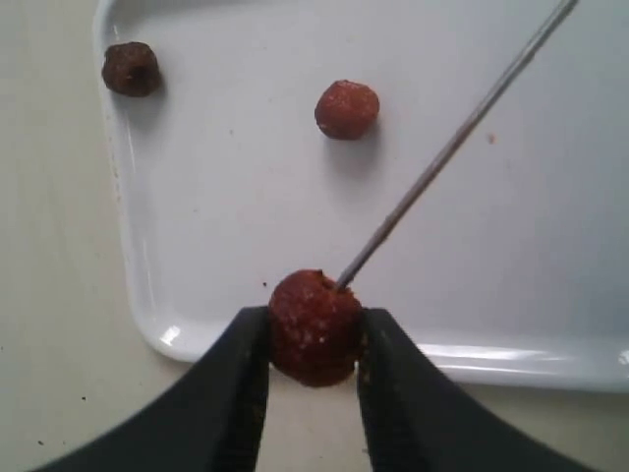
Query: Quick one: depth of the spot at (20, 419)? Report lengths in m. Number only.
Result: 0.310
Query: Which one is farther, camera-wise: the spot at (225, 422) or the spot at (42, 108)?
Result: spot at (42, 108)
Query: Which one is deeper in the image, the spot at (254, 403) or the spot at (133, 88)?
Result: spot at (133, 88)
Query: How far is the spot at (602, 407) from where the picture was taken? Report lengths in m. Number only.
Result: 0.203
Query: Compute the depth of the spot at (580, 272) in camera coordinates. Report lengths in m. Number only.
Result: 0.198
